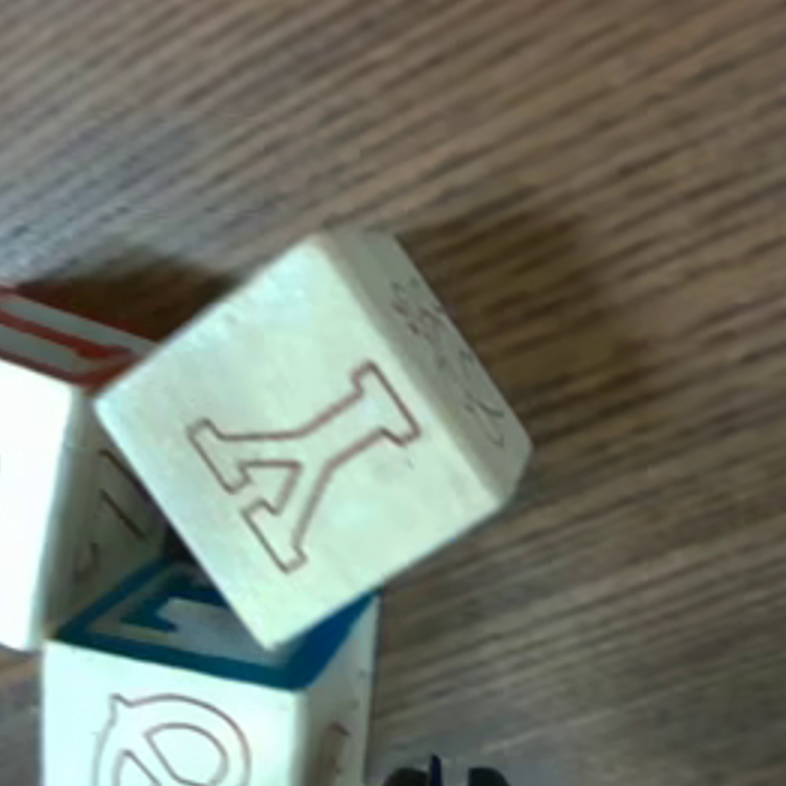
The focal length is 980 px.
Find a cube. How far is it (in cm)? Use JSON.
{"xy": [313, 427], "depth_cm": 9.0}
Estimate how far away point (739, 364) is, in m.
0.111
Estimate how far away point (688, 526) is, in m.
0.116
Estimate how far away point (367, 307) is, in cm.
8.7
